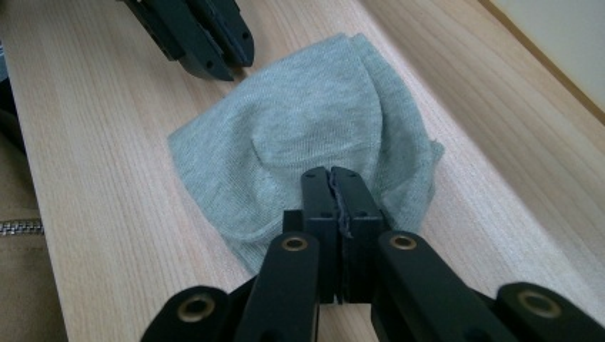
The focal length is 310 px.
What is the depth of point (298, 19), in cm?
14.9
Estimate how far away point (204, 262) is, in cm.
12.1
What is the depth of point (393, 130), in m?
0.096
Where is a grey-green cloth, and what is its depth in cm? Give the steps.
Location: (321, 111)
Edges: (214, 225), (414, 104)
Size in the image = √((414 − 214)² + (225 − 104)²) = 234 px
Actual size ≈ 7.1 cm
Depth = focal length × actual size / size in the image = 310 × 7.1 / 234 = 9.4 cm
